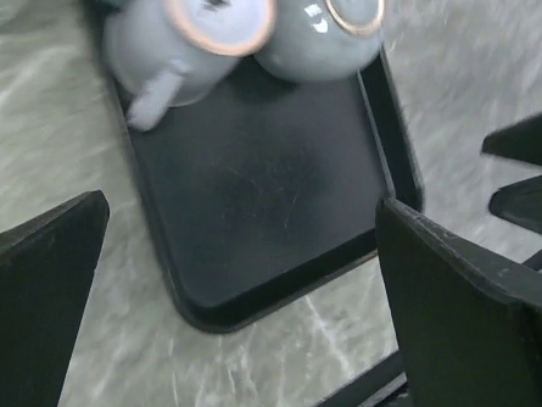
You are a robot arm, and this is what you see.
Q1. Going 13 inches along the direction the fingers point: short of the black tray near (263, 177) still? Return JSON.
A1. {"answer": false}

